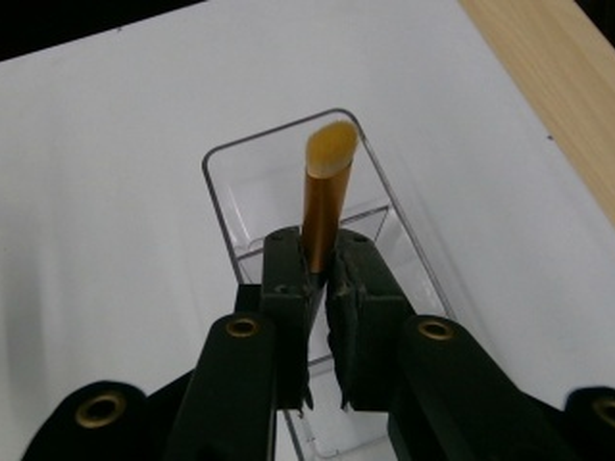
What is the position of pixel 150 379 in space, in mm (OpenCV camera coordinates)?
(-86, 81, 220)

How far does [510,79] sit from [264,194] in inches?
8.37

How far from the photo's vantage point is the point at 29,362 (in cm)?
22.3

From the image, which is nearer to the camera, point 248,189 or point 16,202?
point 248,189

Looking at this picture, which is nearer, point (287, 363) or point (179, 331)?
point (287, 363)

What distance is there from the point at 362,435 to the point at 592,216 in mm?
186

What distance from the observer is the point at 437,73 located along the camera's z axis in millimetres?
296

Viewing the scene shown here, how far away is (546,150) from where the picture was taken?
0.901ft

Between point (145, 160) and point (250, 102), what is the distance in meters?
0.082

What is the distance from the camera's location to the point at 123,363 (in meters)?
0.223

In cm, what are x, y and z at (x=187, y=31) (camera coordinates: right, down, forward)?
(-9.2, -15.2, 31.1)

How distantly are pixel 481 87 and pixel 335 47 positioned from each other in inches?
4.11

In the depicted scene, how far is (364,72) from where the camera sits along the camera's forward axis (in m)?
0.296

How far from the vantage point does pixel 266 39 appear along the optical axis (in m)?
0.308

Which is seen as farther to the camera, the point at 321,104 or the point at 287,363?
the point at 321,104

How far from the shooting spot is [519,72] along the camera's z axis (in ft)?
1.065

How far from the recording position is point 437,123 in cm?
28.1
